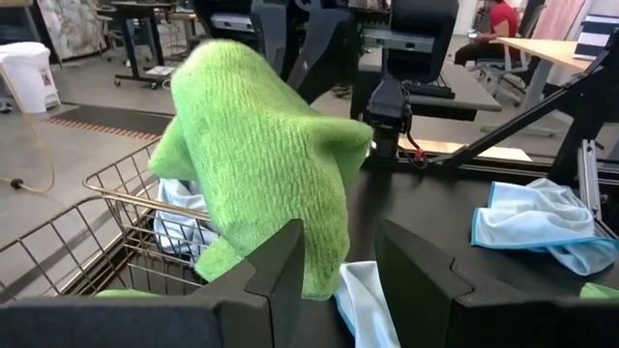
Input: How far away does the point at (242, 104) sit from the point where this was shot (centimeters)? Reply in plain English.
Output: The depth of the point at (242, 104) is 13.8 centimeters.
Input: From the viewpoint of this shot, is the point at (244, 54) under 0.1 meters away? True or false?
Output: false
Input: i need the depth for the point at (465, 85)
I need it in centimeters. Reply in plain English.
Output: From where the picture was taken, the point at (465, 85) is about 102.7 centimeters away.
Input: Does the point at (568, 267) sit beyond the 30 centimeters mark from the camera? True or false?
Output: true
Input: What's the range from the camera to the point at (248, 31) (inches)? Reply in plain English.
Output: Seen from the camera, the point at (248, 31) lies at a depth of 9.3 inches.
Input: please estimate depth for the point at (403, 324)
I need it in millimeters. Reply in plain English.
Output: Relative to the camera, the point at (403, 324) sits at a depth of 82 millimeters.
